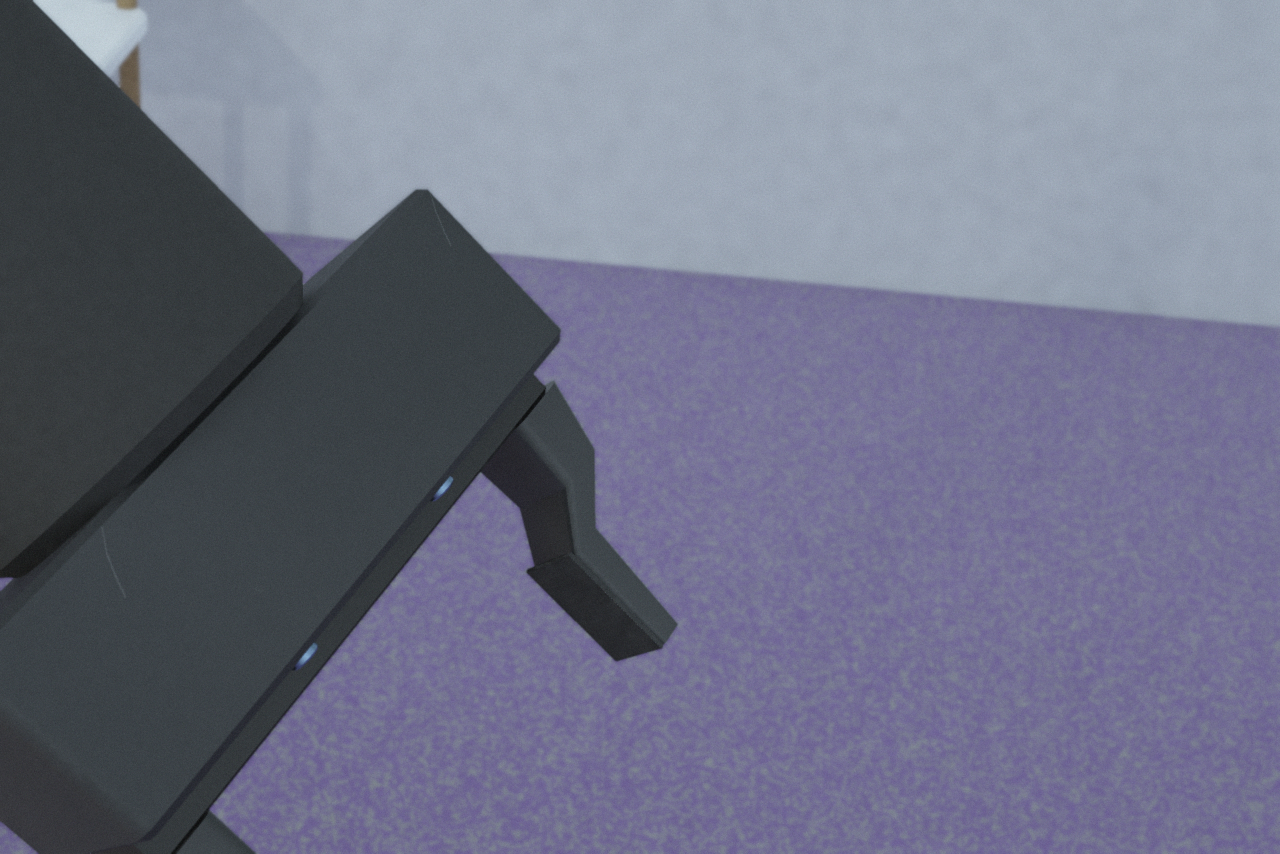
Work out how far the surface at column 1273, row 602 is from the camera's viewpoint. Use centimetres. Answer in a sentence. The camera is 211 centimeters from the surface at column 1273, row 602.
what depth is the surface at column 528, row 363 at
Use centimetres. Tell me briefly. Estimated at 26 centimeters.
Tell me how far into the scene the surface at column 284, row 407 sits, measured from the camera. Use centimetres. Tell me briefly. Estimated at 23 centimeters.
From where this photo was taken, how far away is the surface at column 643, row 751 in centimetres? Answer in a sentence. I'd say 172 centimeters.
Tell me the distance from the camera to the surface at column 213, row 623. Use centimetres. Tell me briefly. 22 centimeters from the camera.
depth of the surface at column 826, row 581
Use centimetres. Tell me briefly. Looks like 203 centimeters.
